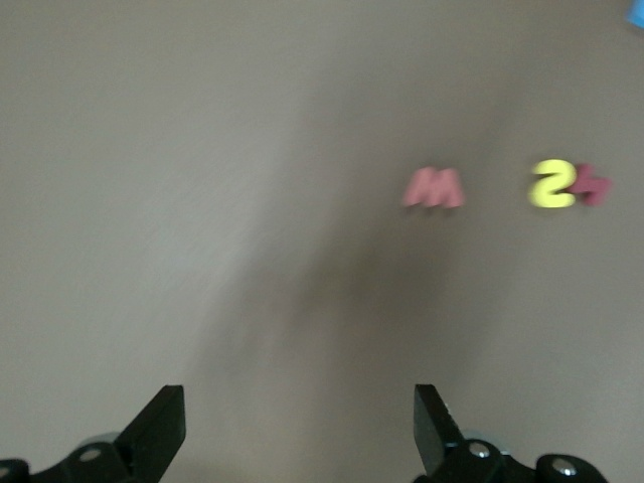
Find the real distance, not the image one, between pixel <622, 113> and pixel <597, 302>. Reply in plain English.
Straight-line distance, pixel <622, 113> to pixel <597, 302>: 5.2 inches.

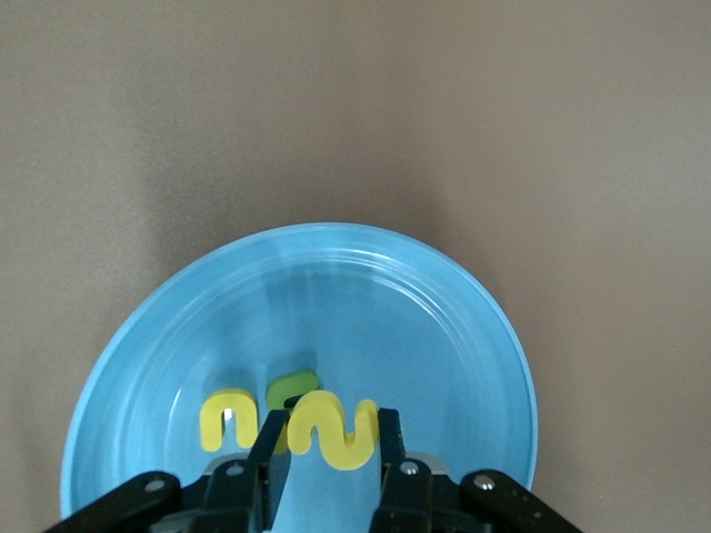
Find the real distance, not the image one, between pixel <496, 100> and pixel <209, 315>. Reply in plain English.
Straight-line distance, pixel <496, 100> to pixel <209, 315>: 7.0 inches.

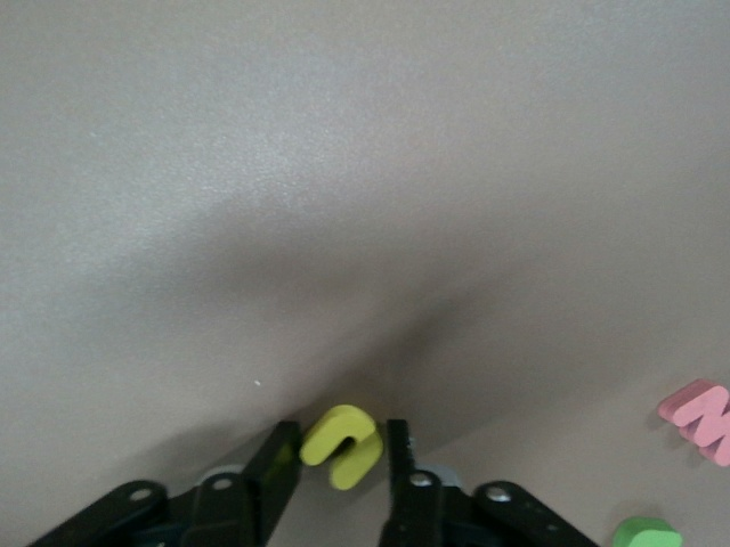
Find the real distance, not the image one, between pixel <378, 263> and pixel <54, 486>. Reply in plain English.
Straight-line distance, pixel <378, 263> to pixel <54, 486>: 5.0 inches.

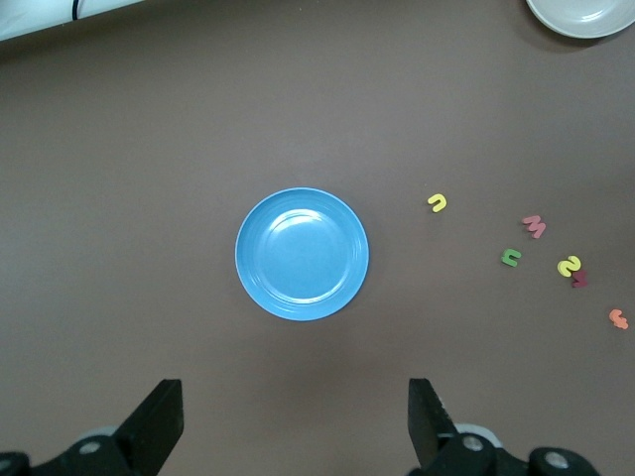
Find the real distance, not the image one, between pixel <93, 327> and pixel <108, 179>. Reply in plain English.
Straight-line distance, pixel <93, 327> to pixel <108, 179>: 9.2 inches.

